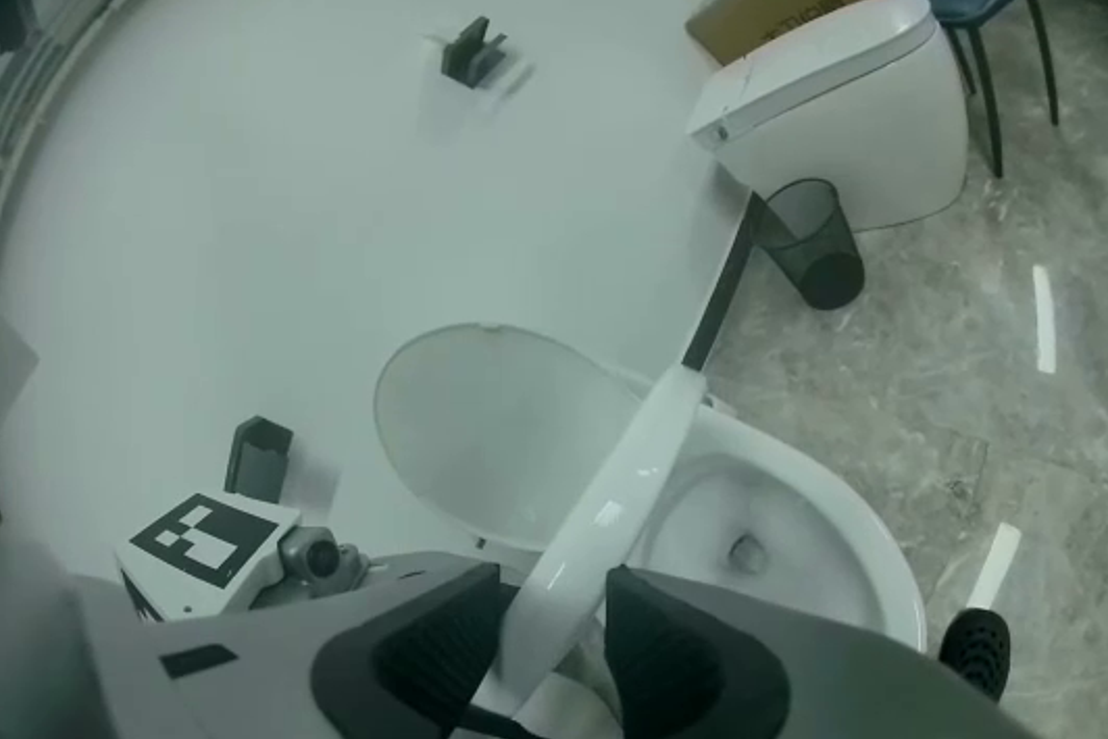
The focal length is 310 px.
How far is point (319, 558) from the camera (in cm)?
12.3
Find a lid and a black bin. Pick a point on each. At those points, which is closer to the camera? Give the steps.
Lid: at (496, 423), depth ≈ 49.9 cm
Black bin: at (829, 271), depth ≈ 59.2 cm
Comparison: 49.9 < 59.2
Closer: lid
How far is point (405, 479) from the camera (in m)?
0.487
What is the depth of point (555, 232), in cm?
73.9
